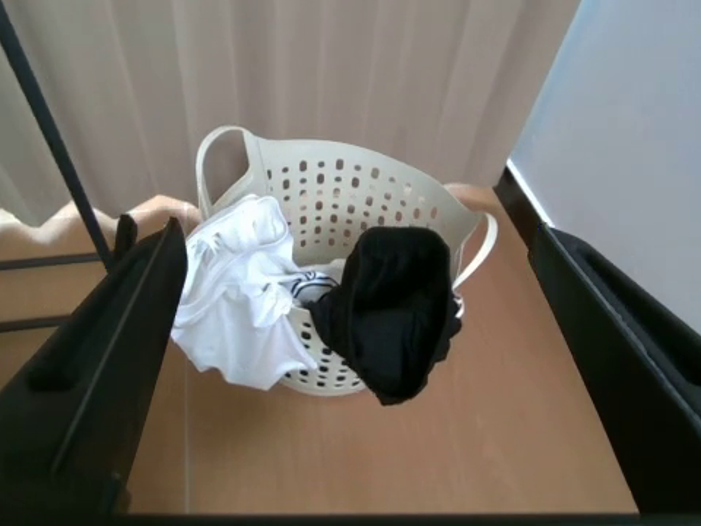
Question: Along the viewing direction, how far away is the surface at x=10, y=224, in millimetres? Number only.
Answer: 1079

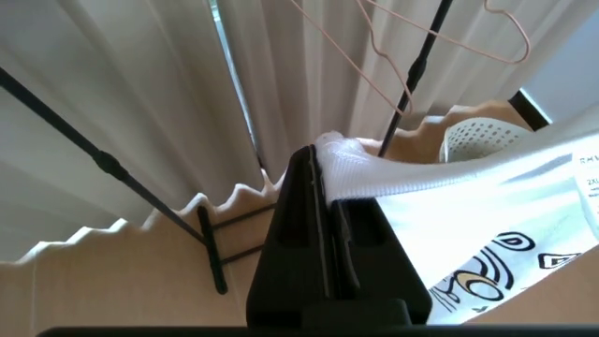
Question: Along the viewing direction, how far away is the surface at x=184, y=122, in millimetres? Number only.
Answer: 905

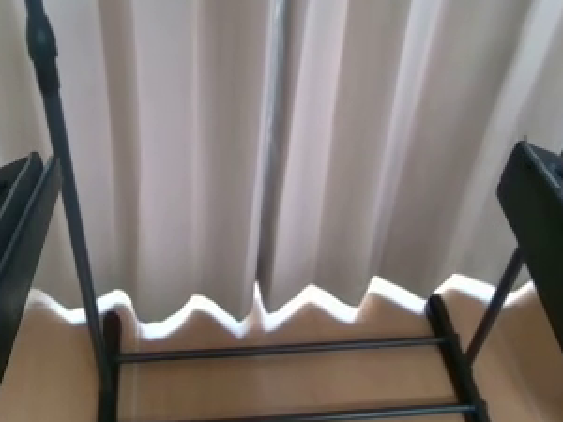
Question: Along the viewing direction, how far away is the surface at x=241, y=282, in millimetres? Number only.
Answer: 1319

